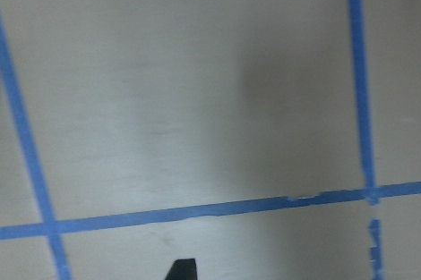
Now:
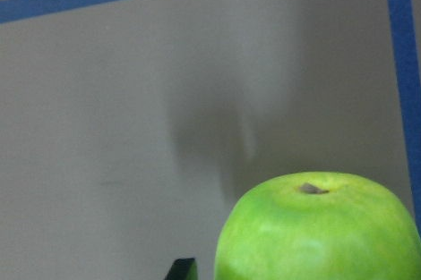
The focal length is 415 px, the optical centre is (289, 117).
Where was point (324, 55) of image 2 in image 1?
out of view
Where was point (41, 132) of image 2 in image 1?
out of view
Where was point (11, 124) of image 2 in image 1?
out of view
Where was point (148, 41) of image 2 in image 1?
out of view
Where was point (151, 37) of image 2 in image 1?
out of view
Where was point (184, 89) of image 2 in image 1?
out of view
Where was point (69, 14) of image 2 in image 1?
out of view
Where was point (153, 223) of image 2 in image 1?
out of view
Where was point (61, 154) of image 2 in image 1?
out of view
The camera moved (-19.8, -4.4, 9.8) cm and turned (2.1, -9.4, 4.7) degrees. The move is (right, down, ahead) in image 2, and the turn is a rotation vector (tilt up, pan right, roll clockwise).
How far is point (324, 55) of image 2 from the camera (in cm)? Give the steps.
Same point in image 1: out of view, so can't triangulate
Estimated depth: about 19.5 cm
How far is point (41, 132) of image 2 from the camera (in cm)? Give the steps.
Same point in image 1: out of view, so can't triangulate
Estimated depth: about 20.5 cm
